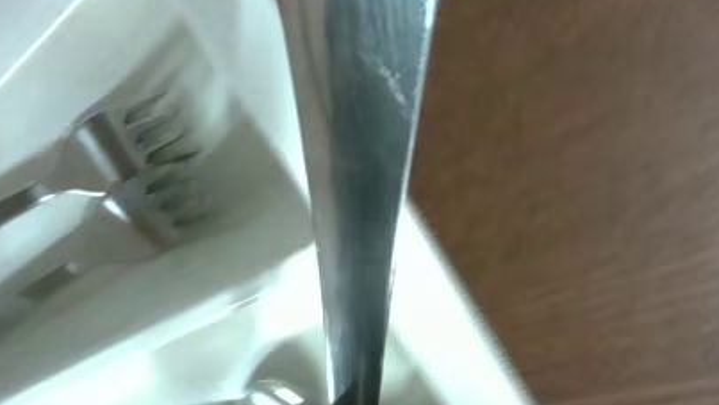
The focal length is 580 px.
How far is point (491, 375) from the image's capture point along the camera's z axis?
132mm

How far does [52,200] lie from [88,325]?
46 millimetres

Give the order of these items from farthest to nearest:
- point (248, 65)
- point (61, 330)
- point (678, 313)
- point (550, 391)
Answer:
point (61, 330) > point (550, 391) > point (678, 313) > point (248, 65)

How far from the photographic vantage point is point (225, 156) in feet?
0.578

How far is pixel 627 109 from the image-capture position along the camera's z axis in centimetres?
14.5

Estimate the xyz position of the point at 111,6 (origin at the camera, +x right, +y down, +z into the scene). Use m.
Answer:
(-0.071, -0.056, 0.169)

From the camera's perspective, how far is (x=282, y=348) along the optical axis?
0.201 m

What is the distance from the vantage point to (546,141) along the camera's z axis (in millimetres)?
153

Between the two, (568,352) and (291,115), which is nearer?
(291,115)

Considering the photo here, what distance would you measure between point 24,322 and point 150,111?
0.121m

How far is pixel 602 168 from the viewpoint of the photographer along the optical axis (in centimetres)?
15.2

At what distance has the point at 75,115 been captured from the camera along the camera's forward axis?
186 millimetres

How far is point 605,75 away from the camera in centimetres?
14.3

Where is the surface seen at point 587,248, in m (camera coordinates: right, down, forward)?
(0.063, 0.013, 0.161)

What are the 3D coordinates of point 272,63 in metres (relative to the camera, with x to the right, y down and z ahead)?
(-0.017, -0.026, 0.111)

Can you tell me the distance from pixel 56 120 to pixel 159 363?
9.9cm

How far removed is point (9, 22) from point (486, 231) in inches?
6.19

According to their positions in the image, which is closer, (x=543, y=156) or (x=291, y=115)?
(x=291, y=115)

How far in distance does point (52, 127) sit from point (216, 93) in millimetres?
64

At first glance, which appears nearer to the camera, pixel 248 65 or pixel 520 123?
pixel 248 65

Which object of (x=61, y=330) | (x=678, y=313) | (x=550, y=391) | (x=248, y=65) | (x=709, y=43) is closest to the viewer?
(x=248, y=65)

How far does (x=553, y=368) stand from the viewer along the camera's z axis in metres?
0.178
